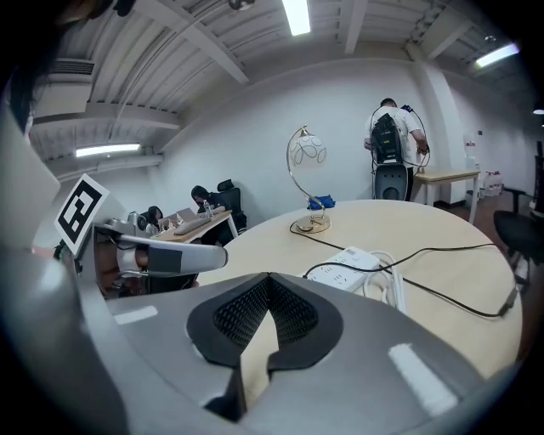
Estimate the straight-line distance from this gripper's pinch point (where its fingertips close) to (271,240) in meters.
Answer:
0.411

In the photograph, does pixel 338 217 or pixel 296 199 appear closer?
pixel 338 217

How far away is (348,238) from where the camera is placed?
373 mm

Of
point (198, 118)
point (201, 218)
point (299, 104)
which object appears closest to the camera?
point (201, 218)

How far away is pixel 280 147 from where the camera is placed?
166.0 cm

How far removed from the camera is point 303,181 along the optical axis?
1.704 metres

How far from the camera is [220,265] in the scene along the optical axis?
4.69 inches

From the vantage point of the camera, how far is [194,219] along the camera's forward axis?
4.156 ft

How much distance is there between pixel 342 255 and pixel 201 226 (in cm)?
115.1

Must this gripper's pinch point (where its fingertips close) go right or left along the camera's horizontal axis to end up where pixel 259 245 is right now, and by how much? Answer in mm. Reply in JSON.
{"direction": "left", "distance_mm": 44}

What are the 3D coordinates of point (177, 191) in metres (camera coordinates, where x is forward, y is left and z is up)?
(2.410, 2.083, 0.484)

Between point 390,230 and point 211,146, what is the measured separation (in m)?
2.455

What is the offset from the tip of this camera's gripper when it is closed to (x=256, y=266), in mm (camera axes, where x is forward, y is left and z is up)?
(263, 42, -106)

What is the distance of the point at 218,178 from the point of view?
2057mm

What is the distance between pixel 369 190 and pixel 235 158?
2014 mm

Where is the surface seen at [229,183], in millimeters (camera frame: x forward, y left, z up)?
(1973, 698, 479)

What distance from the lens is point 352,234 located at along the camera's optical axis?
38.2 centimetres

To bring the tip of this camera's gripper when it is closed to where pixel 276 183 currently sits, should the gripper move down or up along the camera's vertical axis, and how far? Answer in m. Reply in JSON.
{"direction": "up", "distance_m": 0.487}

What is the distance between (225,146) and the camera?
1.863m

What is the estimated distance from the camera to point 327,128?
4.595 ft

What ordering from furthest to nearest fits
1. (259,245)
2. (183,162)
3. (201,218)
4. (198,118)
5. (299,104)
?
(183,162), (198,118), (299,104), (201,218), (259,245)

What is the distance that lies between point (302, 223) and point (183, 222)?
62.52 inches

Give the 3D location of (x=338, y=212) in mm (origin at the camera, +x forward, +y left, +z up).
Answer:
(590, -325, 4)

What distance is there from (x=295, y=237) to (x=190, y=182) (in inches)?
100.14

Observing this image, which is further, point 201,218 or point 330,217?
point 201,218

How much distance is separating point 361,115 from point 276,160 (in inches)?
51.44
